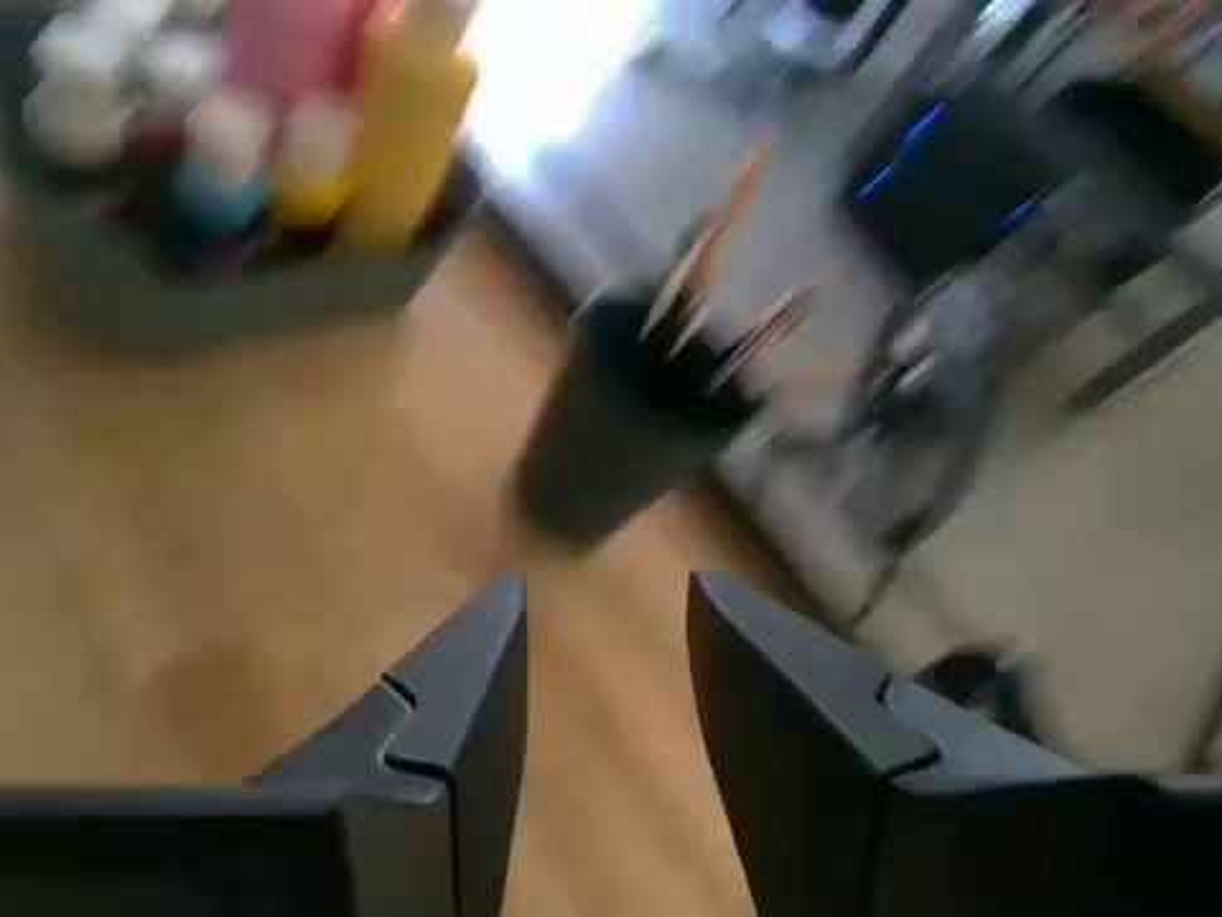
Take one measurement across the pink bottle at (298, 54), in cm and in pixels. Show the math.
Physical span ≈ 4.4 cm
Endpoints: (227, 54), (339, 54)
Span in pixels = 339 - 227 = 112 px
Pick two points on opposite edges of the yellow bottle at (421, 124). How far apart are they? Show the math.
Physical span ≈ 4.1 cm
Endpoints: (362, 116), (458, 130)
Span in pixels = sqrt((458 - 362)^2 + (130 - 116)^2) = 97 px
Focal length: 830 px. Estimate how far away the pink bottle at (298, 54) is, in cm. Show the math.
Distance from the camera = focal length * physical span / span in pixels = 830 * 4.4 / 112 = 32.6 cm
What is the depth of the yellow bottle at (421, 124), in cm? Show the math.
Distance from the camera = focal length * physical span / span in pixels = 830 * 4.1 / 97 = 35.1 cm
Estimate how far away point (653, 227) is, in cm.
219.9
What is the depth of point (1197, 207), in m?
2.573
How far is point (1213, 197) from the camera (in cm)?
253.7
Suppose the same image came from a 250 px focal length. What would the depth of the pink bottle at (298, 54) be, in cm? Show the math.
Distance from the camera = focal length * physical span / span in pixels = 250 * 4.4 / 112 = 9.8 cm
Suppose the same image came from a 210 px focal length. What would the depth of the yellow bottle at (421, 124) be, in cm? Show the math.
Distance from the camera = focal length * physical span / span in pixels = 210 * 4.1 / 97 = 8.9 cm
